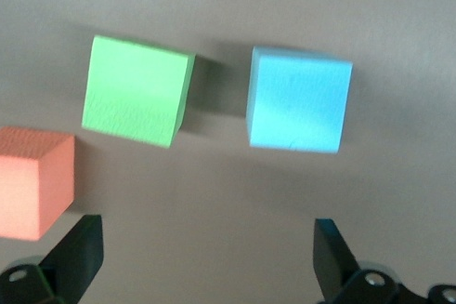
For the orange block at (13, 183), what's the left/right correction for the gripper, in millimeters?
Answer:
Roughly 140 mm to the left.
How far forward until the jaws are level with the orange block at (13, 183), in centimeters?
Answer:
8.2 cm in the pointing direction.
